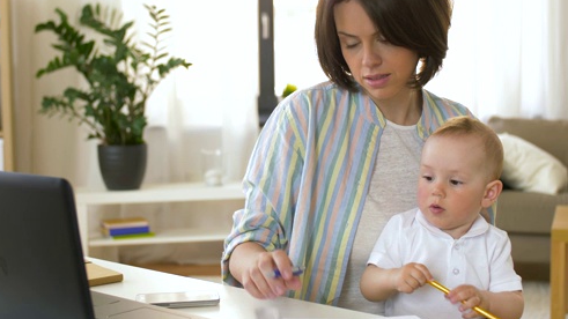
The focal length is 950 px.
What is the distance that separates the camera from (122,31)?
459 cm

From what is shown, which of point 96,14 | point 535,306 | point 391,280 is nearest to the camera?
point 391,280

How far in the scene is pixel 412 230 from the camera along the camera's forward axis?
178cm

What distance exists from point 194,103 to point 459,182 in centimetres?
353

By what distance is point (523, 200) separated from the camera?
451 cm

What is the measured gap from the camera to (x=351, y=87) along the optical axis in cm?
191

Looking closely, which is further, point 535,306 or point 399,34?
point 535,306

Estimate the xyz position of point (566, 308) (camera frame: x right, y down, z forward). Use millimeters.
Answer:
(1055, 556, 3606)

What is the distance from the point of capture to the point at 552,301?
354 cm

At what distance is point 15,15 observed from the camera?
16.4 ft

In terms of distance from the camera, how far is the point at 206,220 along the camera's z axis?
5272mm

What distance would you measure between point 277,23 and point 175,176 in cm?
104

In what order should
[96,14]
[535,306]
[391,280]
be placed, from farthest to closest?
1. [96,14]
2. [535,306]
3. [391,280]

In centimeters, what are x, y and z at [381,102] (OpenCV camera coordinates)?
(20, -12, 192)

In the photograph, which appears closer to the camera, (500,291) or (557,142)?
(500,291)

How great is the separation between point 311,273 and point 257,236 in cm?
16

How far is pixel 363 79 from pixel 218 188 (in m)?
3.06

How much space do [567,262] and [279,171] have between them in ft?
6.85

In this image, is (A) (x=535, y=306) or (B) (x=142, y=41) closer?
(A) (x=535, y=306)

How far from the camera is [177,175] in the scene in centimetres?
523

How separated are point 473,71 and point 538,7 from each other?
0.50 m

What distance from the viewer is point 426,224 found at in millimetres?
1780

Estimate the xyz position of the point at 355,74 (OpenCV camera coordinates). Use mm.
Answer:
(135, -160, 1799)
